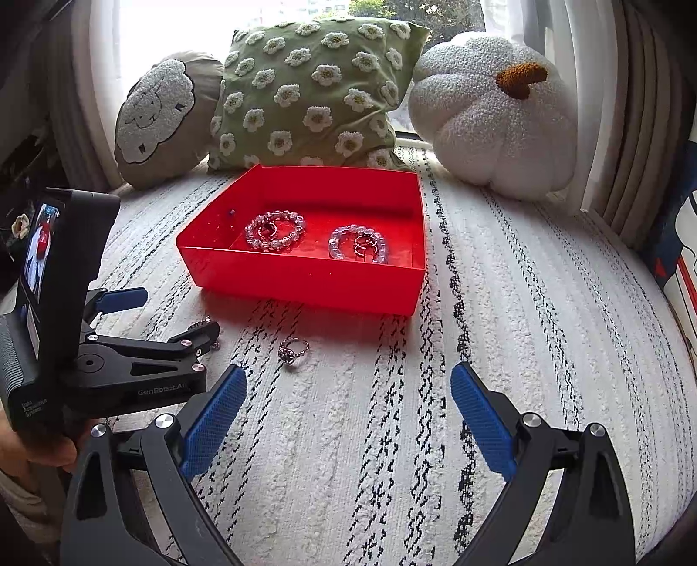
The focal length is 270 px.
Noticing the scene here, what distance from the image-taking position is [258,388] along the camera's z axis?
0.164m

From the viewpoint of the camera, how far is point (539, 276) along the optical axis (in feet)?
0.779

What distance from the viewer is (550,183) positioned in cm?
31.4

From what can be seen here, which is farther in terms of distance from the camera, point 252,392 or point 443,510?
point 252,392

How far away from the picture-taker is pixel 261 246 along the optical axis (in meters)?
0.262

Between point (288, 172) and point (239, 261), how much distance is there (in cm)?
17.3

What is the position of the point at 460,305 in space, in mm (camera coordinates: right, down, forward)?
(96, 14, 213)

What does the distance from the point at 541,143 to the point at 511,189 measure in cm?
9.5

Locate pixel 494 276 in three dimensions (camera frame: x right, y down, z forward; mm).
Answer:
(147, -13, 238)

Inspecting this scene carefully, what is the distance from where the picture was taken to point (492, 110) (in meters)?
0.283

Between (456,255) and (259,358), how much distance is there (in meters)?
0.211

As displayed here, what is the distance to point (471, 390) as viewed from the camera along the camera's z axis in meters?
0.092

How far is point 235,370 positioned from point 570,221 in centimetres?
51.6

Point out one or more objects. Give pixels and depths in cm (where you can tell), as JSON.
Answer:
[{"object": "red tray", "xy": [305, 279], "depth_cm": 18.9}, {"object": "jewelled ring", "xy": [294, 351]}]

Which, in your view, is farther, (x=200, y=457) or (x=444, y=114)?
(x=444, y=114)

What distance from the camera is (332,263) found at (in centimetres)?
17.3

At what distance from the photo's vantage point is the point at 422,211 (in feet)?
0.716

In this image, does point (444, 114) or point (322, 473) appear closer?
point (322, 473)
